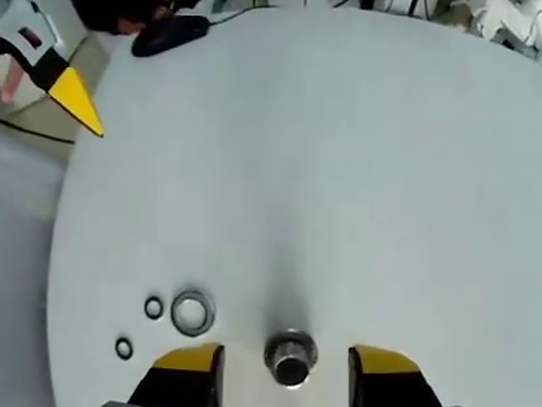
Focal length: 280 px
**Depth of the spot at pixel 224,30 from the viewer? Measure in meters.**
About 0.314 m from the camera.

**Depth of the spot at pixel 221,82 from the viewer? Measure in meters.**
About 0.271 m from the camera.

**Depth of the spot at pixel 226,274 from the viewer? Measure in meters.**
About 0.195 m from the camera.

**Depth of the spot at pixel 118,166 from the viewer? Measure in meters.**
About 0.240 m from the camera.

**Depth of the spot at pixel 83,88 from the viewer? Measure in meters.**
About 0.124 m from the camera.

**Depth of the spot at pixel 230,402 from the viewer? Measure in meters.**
About 0.158 m from the camera.

